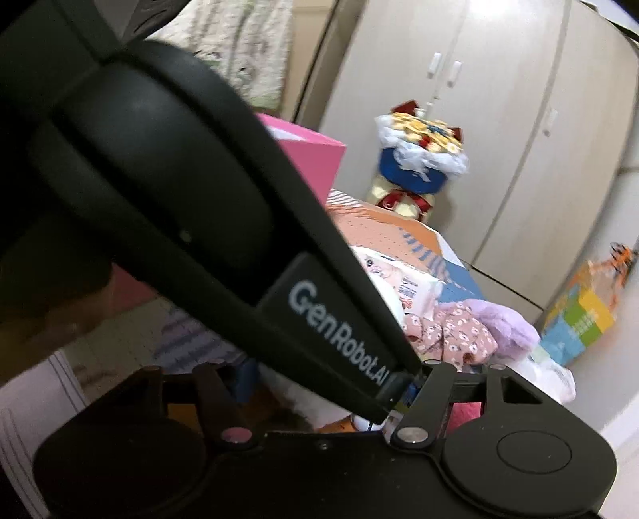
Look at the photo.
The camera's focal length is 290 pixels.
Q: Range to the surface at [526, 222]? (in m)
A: 0.824 meters
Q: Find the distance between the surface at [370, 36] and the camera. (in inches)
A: 30.8 inches
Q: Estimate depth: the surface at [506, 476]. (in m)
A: 0.039 meters
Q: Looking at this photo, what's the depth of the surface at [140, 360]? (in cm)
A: 14.4 centimeters
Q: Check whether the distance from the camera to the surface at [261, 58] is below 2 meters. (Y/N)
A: Y
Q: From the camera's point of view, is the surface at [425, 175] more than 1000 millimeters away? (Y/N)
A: N
